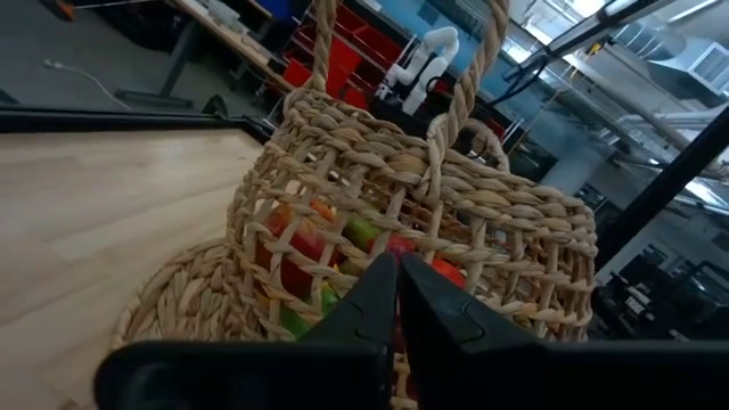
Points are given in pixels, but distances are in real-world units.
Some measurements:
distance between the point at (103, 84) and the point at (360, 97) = 1.89 m.
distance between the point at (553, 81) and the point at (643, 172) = 1.42 m.
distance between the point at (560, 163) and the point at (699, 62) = 1.61 m.
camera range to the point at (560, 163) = 4.32 m.
